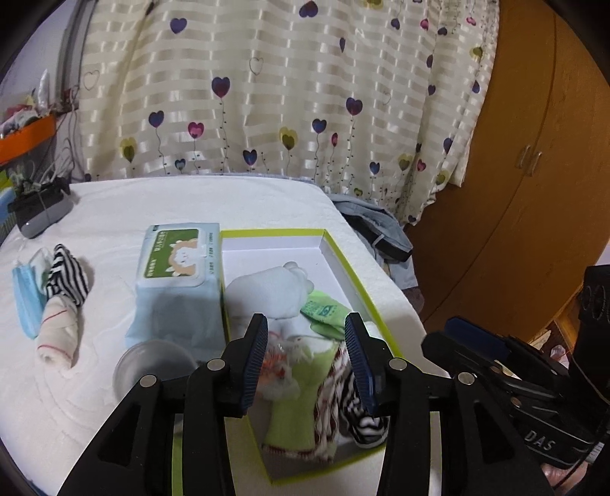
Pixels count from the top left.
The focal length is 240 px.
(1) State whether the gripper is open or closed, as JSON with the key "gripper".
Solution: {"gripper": "open"}
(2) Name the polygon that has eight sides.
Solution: An octagon
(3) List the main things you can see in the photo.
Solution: There is a white-covered surface with a box of soft items, a pale blue pack, a clear round container and rolled cloth items, with a patterned curtain and a wooden wardrobe behind and a black gripper in front.
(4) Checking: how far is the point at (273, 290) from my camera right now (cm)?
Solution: 22.1cm
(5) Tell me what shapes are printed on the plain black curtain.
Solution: The curtain is not plain black; it is cream with a pattern of colourful hearts.
